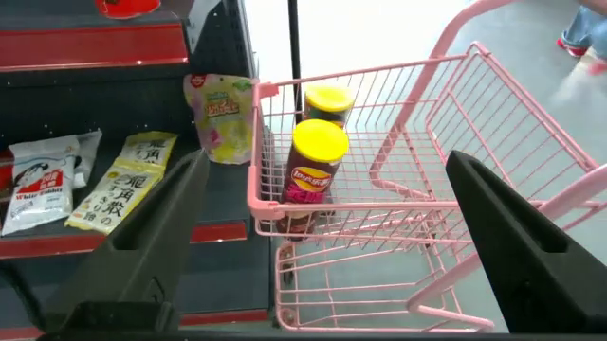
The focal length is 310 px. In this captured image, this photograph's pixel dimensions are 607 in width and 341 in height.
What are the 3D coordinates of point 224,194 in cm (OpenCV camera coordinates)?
(-17.1, 5.1, 69.7)

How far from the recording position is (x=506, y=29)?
2411 mm

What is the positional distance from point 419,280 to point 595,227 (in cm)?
81.9

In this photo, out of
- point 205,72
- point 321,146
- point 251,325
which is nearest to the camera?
point 321,146

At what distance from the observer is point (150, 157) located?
74.9 cm

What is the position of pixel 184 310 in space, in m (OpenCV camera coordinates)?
(-0.339, 0.405, 0.909)

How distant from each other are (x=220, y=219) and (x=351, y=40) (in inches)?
81.12

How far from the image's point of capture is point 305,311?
3.311 ft

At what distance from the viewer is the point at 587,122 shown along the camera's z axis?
1700 millimetres

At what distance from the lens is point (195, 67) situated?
693 millimetres

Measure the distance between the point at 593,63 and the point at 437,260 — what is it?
2047mm

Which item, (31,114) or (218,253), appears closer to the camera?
(31,114)

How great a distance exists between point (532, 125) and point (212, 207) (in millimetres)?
1731

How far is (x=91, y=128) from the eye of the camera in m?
0.80

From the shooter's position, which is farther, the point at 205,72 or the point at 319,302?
the point at 319,302

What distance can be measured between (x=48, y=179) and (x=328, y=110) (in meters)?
0.65

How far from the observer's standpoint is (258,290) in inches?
36.99

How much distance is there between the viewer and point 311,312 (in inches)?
39.78

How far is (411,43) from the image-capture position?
2.28 metres

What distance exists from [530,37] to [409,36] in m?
0.92

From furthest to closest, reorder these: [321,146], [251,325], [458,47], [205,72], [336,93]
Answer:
[458,47] > [251,325] > [205,72] > [336,93] > [321,146]

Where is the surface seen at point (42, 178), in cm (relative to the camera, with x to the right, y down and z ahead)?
(-56.9, 1.4, 68.4)

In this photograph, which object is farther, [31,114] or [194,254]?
[194,254]
